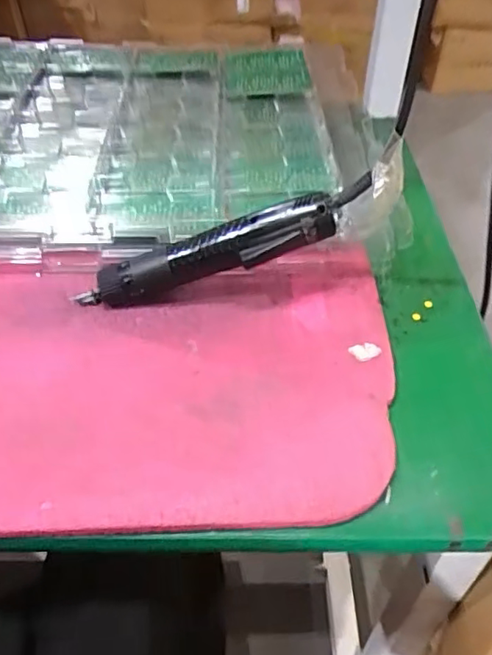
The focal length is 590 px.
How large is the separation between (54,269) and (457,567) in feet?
1.413

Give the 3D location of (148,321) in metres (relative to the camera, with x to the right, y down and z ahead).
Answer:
(-0.080, -0.005, 0.485)

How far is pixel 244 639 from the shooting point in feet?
3.511

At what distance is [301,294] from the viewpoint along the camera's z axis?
50.9 centimetres

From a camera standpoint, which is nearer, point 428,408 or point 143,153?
point 428,408

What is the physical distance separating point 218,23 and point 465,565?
240.4cm

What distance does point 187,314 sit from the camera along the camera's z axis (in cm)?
49.0

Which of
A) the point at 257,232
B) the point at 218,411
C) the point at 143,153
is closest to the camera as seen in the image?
the point at 218,411

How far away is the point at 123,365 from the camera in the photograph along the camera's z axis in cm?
45.4

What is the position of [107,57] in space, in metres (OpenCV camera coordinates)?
(-0.186, -0.362, 0.782)

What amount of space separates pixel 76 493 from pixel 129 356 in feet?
0.394

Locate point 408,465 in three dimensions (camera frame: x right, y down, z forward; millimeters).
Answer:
(110, 93, 403)

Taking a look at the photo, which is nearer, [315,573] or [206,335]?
[206,335]

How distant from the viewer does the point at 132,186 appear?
1.912 feet

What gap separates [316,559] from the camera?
108.2 centimetres

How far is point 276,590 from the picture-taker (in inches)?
43.27

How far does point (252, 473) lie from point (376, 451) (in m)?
0.086

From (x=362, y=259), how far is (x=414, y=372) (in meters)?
0.115

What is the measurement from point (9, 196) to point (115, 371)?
239mm

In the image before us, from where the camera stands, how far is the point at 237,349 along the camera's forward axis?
459mm

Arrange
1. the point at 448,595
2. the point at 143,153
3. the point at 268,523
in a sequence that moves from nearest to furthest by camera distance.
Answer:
the point at 268,523 < the point at 448,595 < the point at 143,153

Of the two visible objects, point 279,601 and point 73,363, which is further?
point 279,601

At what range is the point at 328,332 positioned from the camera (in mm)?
474
